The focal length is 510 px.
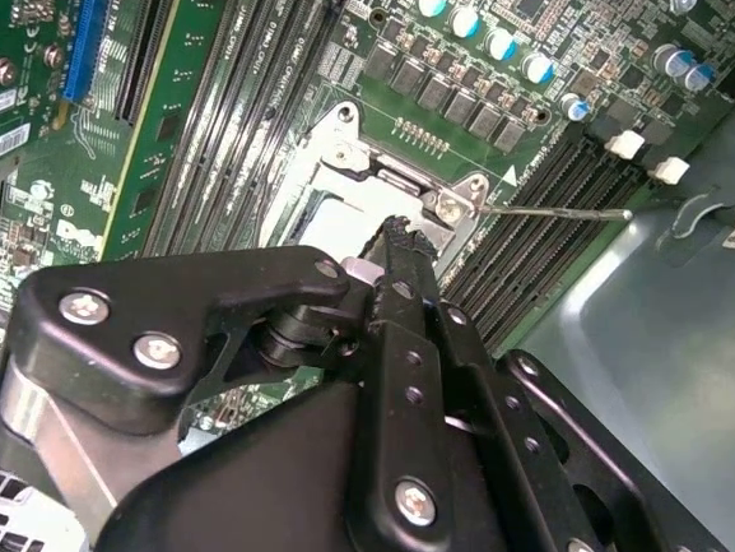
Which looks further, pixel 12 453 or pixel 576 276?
pixel 576 276

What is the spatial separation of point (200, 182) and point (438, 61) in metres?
0.097

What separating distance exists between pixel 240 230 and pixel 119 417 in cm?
14.5

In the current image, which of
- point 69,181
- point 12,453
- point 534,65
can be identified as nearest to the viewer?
point 12,453

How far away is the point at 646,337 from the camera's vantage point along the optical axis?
0.178 meters

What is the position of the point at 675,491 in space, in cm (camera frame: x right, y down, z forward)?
(8.8, 6.2, 14.3)

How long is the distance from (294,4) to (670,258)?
0.156 m

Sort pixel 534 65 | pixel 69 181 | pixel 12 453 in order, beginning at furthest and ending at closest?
pixel 69 181 → pixel 534 65 → pixel 12 453

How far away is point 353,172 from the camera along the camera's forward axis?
189 mm

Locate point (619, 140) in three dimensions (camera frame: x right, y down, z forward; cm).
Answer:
(8.3, -4.4, 16.7)

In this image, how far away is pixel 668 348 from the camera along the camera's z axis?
0.167 metres

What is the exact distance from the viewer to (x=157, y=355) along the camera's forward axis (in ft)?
0.222

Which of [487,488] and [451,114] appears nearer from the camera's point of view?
[487,488]

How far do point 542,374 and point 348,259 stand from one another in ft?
0.182

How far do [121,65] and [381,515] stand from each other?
0.173 m

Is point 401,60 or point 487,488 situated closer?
point 487,488

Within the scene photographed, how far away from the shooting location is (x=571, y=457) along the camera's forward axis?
0.102 meters

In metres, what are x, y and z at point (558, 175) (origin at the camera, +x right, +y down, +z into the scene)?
(0.071, -0.038, 0.189)

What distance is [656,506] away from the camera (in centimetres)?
8.8

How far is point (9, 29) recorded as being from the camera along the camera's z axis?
125 millimetres

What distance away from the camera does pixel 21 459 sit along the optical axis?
73mm

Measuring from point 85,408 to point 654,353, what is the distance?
0.562 feet

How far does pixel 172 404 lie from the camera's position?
0.066 metres
